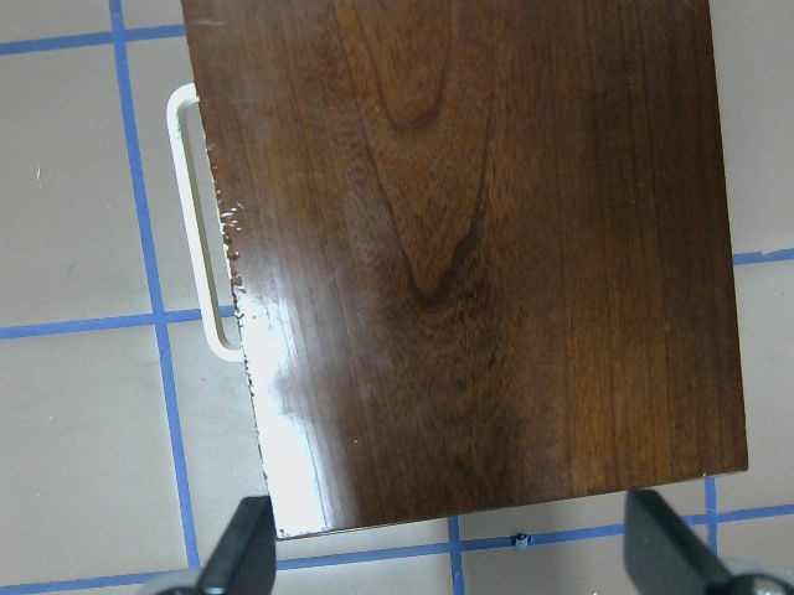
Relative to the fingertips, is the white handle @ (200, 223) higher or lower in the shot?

Higher

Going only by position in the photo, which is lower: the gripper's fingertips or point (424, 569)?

Point (424, 569)

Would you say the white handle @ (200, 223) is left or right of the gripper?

Left

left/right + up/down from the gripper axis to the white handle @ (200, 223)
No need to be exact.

Left: 14 cm, then up: 8 cm

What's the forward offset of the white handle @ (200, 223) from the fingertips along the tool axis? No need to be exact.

21 cm

